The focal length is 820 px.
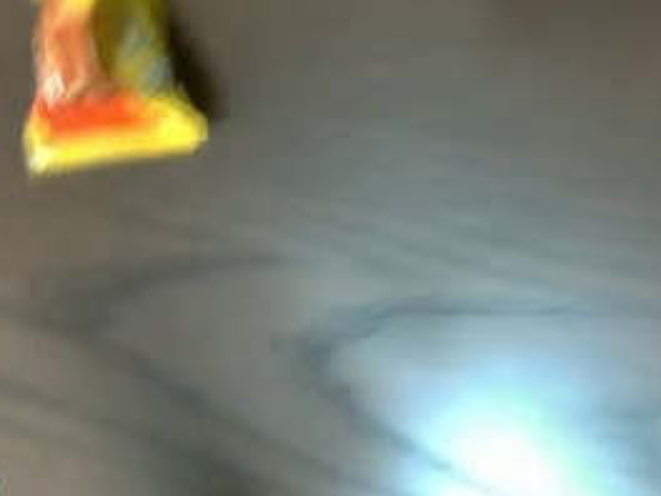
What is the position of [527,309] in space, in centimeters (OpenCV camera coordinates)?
(6.4, 2.0, 26.7)

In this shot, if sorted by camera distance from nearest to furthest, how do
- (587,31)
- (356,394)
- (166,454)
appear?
1. (587,31)
2. (356,394)
3. (166,454)

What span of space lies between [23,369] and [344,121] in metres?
0.161

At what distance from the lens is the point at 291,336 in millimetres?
291

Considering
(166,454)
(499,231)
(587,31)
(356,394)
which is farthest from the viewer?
(166,454)

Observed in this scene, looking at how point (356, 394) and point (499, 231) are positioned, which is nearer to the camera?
point (499, 231)

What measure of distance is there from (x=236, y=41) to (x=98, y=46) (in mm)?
46

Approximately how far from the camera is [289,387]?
0.296 metres

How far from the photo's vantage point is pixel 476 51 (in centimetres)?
25.1

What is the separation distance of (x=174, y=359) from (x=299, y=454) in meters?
0.057

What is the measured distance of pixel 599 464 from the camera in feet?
0.896

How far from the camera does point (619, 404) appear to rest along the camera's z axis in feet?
0.875

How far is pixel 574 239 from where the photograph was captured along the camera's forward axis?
0.846ft

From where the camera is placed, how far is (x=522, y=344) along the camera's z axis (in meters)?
0.270

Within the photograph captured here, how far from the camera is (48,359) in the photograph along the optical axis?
0.319 m

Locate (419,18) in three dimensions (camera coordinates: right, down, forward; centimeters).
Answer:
(2.9, -7.3, 25.3)

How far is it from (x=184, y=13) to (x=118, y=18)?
2.8 centimetres

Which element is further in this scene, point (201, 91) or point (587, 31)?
point (201, 91)

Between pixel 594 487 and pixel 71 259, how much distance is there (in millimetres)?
201

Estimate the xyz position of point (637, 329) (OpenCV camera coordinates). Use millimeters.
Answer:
(98, 26, 259)

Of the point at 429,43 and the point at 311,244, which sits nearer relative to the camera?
the point at 429,43

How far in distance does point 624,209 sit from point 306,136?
0.345 feet

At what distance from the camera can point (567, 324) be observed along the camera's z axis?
265 mm
